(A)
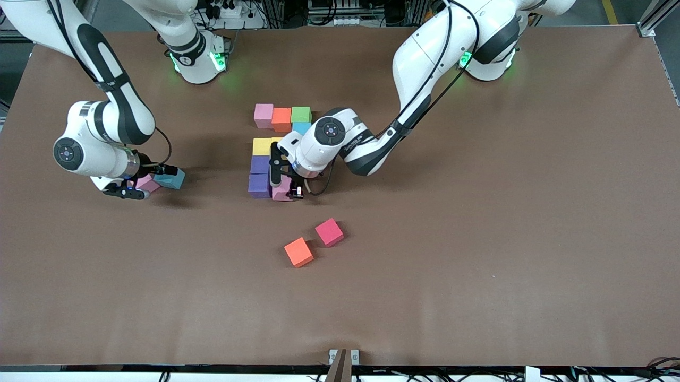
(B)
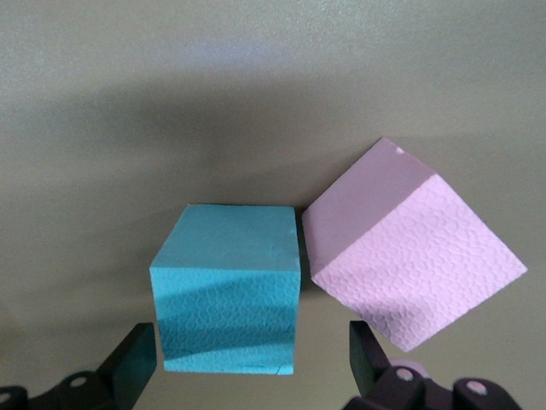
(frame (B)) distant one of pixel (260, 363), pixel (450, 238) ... Pixel (260, 363).
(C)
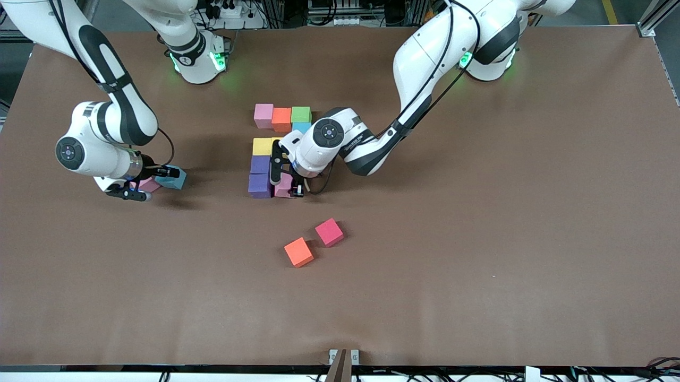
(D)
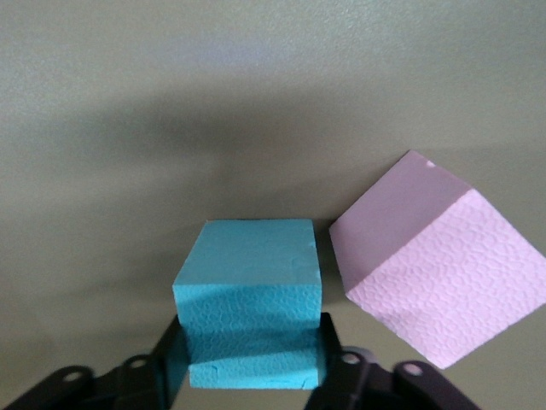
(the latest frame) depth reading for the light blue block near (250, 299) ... 128 mm.
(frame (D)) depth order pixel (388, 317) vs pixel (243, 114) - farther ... Pixel (243, 114).
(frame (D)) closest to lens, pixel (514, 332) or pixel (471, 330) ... Pixel (471, 330).
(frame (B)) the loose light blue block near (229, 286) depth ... 130 mm.
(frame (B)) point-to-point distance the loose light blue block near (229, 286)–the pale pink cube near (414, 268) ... 70 mm.
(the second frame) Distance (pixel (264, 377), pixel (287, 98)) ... 191 mm.
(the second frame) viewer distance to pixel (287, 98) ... 157 mm.
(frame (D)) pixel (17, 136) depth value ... 167 mm.
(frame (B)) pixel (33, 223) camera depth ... 184 mm.
